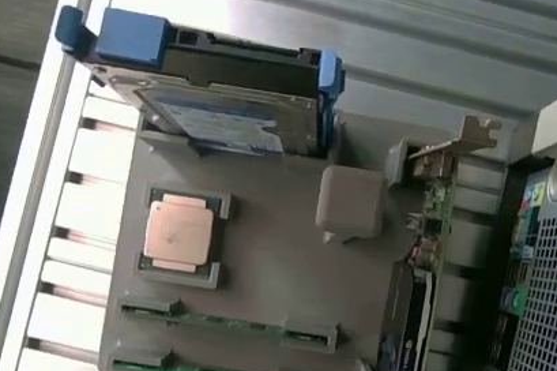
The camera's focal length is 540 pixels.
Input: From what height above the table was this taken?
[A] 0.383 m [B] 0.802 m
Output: A
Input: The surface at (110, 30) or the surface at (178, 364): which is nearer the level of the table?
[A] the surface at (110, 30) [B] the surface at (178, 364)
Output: B
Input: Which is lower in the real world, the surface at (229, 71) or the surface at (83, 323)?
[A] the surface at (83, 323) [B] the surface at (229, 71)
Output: A
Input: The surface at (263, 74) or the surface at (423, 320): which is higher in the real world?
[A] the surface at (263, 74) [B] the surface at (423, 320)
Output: A
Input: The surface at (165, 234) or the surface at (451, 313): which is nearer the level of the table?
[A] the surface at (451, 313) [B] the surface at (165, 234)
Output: A
